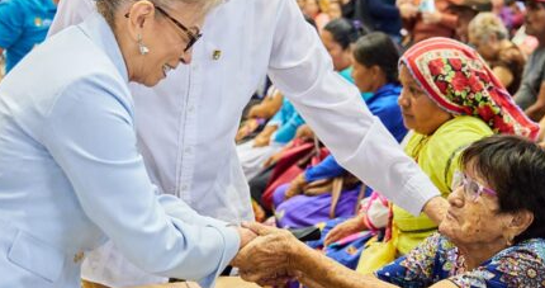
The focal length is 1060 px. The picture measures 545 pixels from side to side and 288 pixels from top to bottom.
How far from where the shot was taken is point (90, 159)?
62.2 inches

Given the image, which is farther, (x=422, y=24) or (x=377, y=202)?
(x=422, y=24)

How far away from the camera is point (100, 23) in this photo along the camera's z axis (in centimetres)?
174

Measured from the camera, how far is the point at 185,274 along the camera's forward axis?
5.69 feet

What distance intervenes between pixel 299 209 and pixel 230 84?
235 cm

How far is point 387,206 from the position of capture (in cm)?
364

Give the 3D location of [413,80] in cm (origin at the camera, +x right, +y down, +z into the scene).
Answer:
(43, -19, 325)

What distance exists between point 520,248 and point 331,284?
366mm

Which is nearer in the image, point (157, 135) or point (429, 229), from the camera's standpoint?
point (157, 135)

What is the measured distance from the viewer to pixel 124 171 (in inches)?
63.3

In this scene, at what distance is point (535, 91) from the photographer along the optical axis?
19.2 feet

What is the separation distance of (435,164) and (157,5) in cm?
166

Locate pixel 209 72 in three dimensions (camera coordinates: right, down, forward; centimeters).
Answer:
(-14, -16, 233)

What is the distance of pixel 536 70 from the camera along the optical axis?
5.85m

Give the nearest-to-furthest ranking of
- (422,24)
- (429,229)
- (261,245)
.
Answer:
(261,245)
(429,229)
(422,24)

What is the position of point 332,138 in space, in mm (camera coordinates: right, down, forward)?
(147, -12, 2605)

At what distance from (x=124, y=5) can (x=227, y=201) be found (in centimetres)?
82

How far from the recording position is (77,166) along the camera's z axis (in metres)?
1.58

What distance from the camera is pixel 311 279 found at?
2.07m

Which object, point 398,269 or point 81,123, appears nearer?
point 81,123

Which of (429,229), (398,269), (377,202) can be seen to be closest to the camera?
(398,269)

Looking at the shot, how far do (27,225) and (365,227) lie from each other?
7.61ft

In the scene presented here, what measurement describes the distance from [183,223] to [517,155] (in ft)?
2.39
